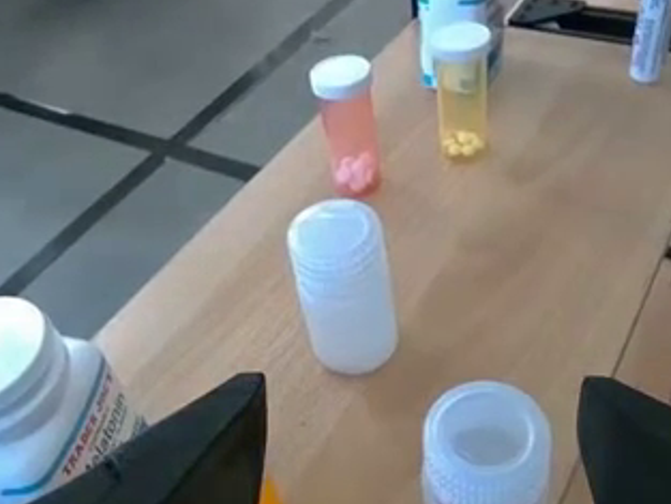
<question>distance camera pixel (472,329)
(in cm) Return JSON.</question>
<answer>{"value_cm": 27.1}</answer>
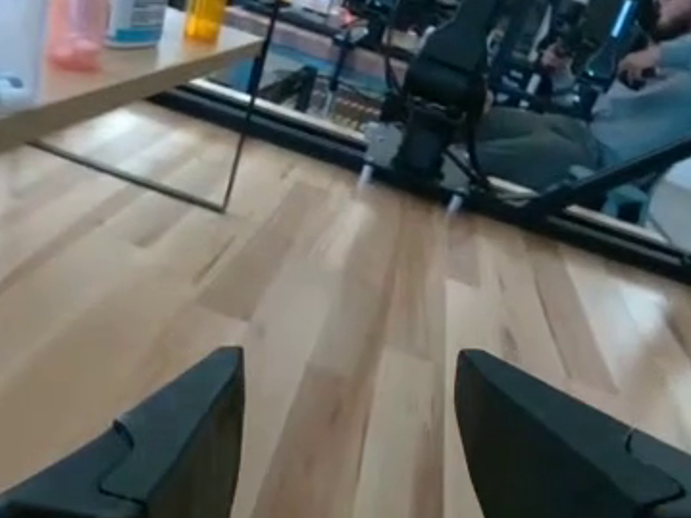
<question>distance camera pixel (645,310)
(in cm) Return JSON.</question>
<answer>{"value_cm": 64.1}</answer>
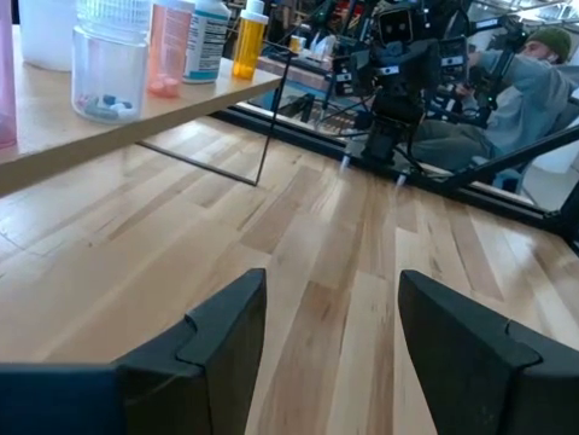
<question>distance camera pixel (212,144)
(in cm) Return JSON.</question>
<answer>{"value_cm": 64.6}</answer>
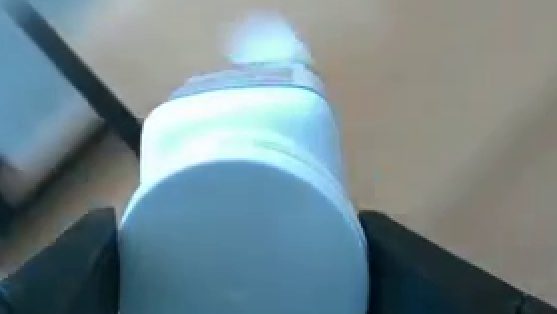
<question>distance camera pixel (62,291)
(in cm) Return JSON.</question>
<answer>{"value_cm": 7.2}</answer>
